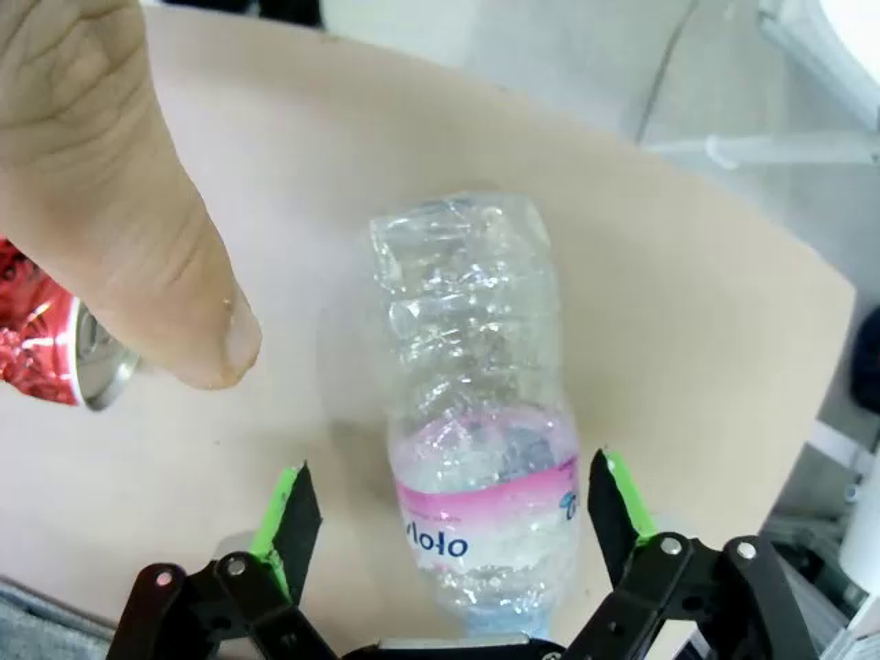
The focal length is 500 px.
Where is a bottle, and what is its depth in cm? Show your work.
Pixel: (475, 413)
Endpoints: (387, 425), (571, 410)
Size in pixels = sqrt((571 - 387)^2 + (425 - 410)^2) = 185 px
Real size ≈ 5.3 cm
Depth = focal length * real size / size in pixels = 500 * 5.3 / 185 = 14.3 cm
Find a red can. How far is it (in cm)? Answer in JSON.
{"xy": [41, 344], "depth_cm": 10.6}
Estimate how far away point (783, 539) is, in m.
1.21
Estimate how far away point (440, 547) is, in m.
0.14
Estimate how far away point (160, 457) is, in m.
0.17
